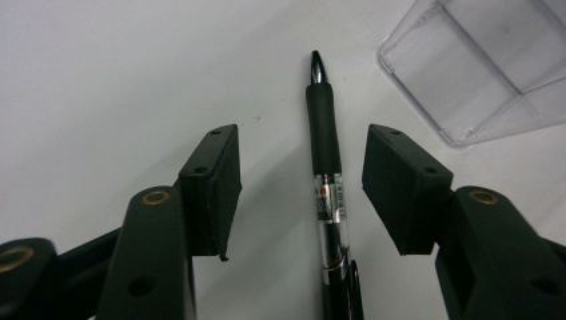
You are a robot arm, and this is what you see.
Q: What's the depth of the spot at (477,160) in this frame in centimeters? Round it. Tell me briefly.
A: About 13 cm.
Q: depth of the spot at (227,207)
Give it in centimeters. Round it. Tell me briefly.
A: Approximately 9 cm.
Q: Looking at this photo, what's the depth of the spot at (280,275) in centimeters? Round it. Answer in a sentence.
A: I'd estimate 12 cm.
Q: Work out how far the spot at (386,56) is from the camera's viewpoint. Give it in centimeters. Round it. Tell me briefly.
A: Looks like 14 cm.
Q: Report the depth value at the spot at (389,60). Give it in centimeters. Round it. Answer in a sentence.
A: I'd say 14 cm.
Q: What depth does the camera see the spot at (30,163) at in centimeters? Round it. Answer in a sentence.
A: Its depth is about 12 cm.
